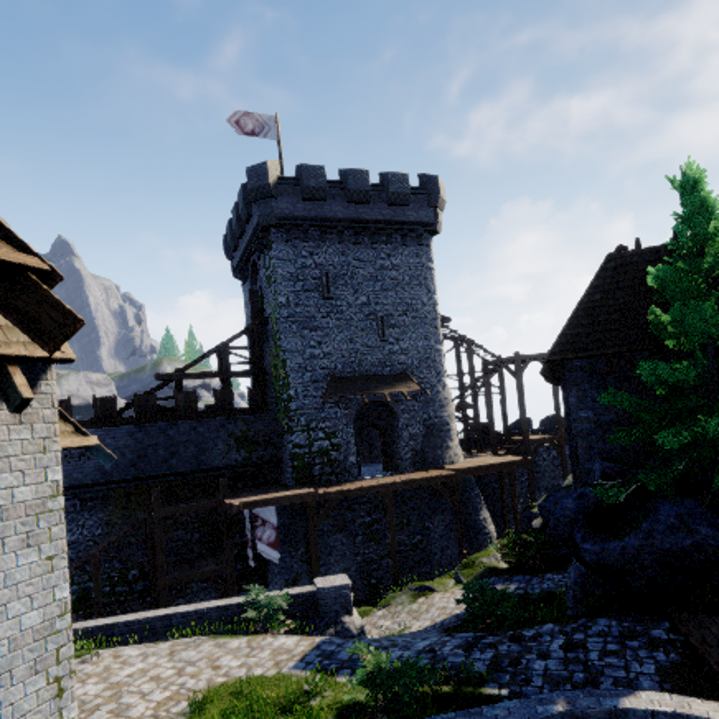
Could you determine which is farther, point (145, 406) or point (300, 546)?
point (145, 406)

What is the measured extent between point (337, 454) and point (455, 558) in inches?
347

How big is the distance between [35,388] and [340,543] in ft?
73.4

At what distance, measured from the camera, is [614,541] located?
1125 cm

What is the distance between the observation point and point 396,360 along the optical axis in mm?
30286

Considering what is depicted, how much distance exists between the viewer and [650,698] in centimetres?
690

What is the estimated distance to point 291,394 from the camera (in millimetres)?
27797

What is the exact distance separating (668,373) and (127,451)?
23589 mm

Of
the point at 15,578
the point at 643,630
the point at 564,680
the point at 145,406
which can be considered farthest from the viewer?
the point at 145,406

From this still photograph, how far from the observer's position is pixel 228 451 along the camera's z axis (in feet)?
91.8

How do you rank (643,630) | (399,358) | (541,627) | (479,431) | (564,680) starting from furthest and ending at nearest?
(479,431)
(399,358)
(541,627)
(643,630)
(564,680)

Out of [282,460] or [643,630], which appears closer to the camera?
[643,630]

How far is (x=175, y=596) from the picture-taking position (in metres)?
23.0

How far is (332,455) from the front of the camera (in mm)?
28093

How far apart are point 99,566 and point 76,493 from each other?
429cm

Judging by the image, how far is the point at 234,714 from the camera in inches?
339

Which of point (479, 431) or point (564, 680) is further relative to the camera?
point (479, 431)

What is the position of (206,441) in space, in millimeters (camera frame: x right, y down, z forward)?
(-8043, 4374, 27576)

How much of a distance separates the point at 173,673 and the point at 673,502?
36.3 ft

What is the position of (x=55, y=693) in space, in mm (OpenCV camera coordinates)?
(-3728, 4102, 6221)

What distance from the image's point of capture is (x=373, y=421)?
30.2 m

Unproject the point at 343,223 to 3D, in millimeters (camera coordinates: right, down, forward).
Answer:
(-877, -7475, 29866)

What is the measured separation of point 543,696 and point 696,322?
7970 millimetres
